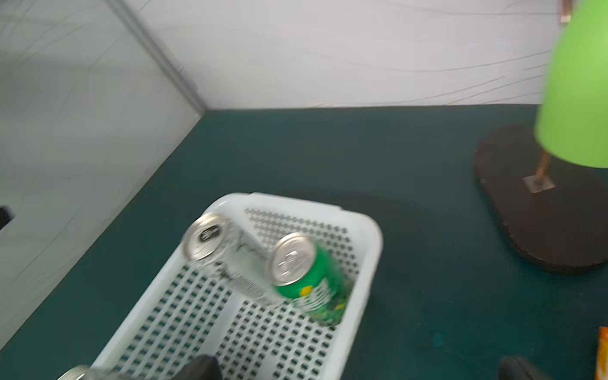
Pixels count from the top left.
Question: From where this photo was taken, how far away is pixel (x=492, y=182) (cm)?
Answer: 36.5 cm.

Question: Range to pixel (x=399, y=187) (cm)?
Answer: 45.1 cm.

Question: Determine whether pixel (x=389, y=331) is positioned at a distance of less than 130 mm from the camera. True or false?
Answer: False.

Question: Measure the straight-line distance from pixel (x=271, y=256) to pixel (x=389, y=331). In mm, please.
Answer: 161 mm.

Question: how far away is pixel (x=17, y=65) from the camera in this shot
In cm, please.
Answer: 64.7 cm.

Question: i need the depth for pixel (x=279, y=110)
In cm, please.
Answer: 76.9 cm.

